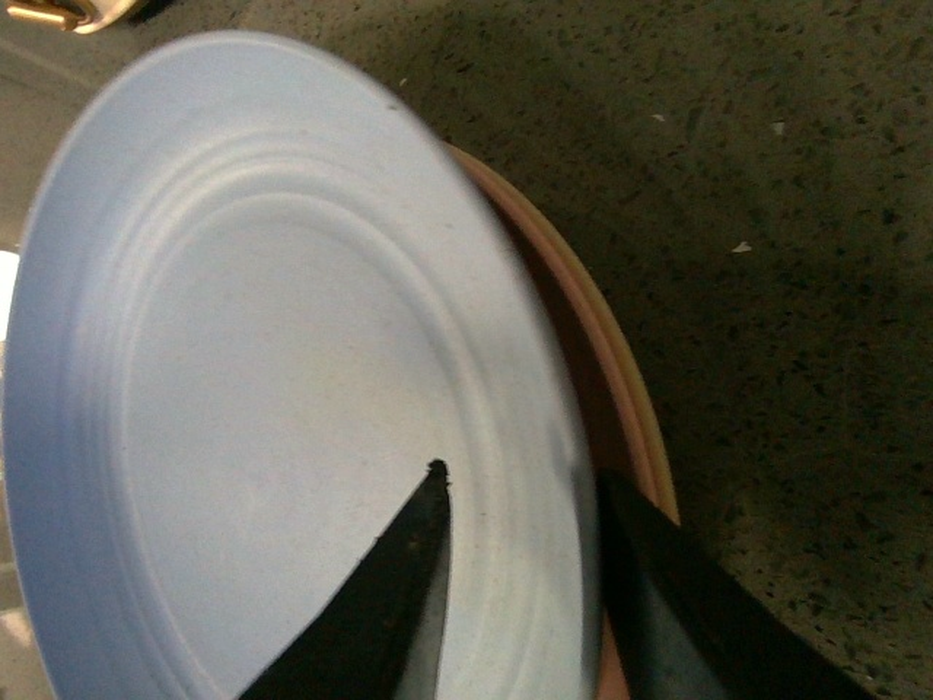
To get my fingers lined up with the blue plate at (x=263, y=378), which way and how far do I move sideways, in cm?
6.8 centimetres to the left.
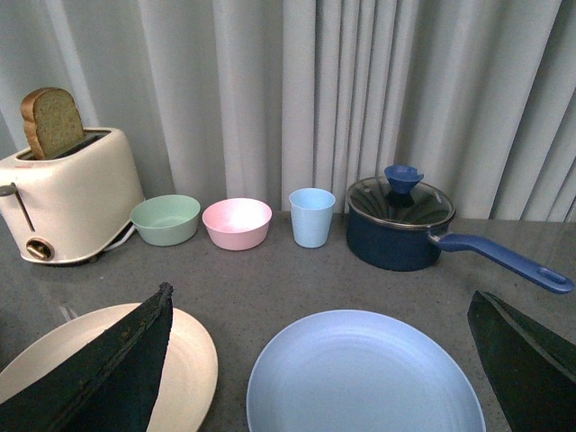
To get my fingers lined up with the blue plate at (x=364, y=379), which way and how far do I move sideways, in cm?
7.5 centimetres to the right.
